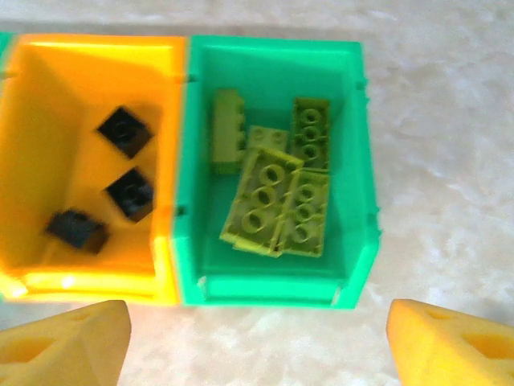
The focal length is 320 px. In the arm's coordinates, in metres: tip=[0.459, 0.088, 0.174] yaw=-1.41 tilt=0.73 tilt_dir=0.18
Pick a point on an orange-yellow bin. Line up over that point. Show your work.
Orange-yellow bin: pixel (67, 82)
Spot straight below the gripper: (259, 300)
Offset right in the picture ≈ -0.152 m
Offset up in the picture ≈ 0.163 m
Picture right, in the arm's axes = (cos(yaw), sin(yaw)) = (cos(-1.41), sin(-1.41)) = (0.160, -0.987)
Picture up, in the arm's axes = (-sin(yaw), cos(yaw)) = (0.987, 0.160)
Move = offset right × picture right + offset up × picture up = -0.152 × (0.160, -0.987) + 0.163 × (0.987, 0.160) = (0.137, 0.176) m
Target = tip + move = (0.459, 0.088) + (0.137, 0.176) = (0.596, 0.264) m
Distance to move = √(0.137² + 0.176²) = 0.223 m
Already lined up (within 0.02 m)? 0.223 ≥ 0.02, so no
